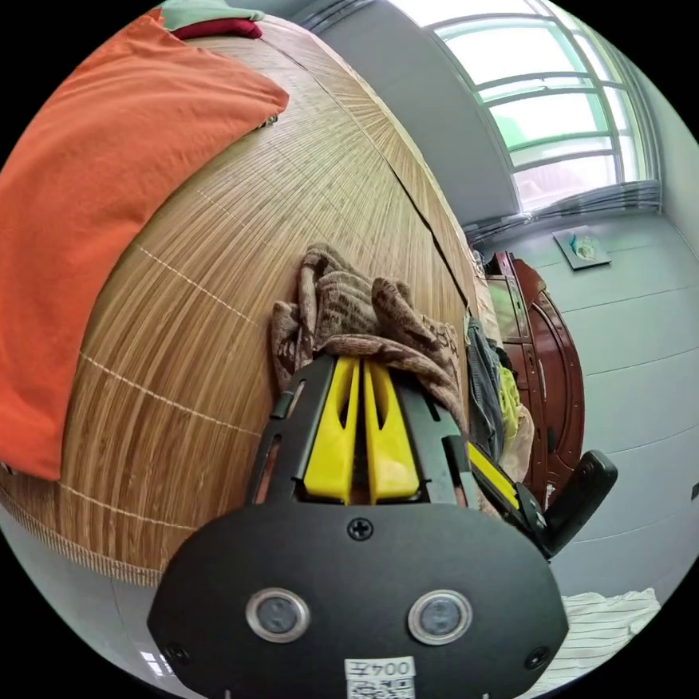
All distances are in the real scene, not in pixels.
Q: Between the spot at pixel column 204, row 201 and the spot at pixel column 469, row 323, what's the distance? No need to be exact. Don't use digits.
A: ninety-nine centimetres
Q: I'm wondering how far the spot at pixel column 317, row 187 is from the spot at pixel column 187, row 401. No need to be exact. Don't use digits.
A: thirty-two centimetres
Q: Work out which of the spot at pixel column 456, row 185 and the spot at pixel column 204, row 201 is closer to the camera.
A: the spot at pixel column 204, row 201
